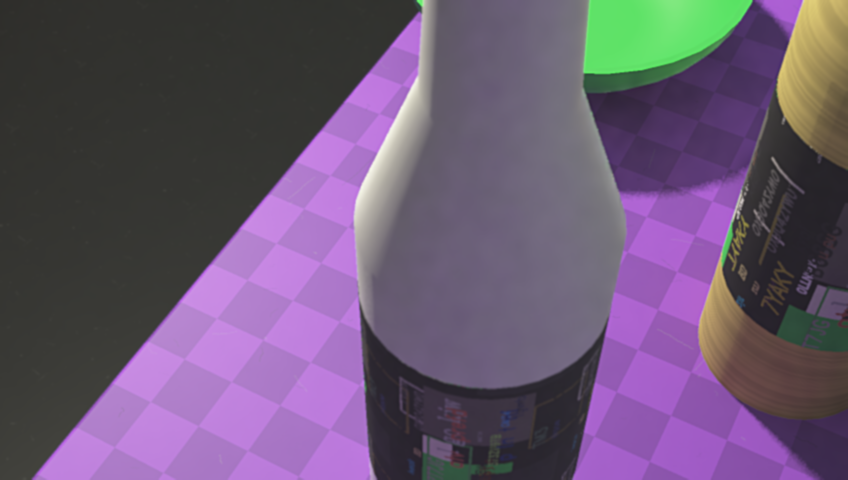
Input: For the log: distance between the spot at <747, 4> and the spot at <374, 384>? I need it in cm. Answer in JSON.
Output: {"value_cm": 25.8}
Input: Please tell me the depth of the spot at <375, 207> as seen from the camera. I need it in cm. Answer in JSON.
Output: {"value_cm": 24.4}
Input: Work out how far the spot at <380, 335> is from the camera's viewpoint. I need it in cm. Answer in JSON.
Output: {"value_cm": 26.3}
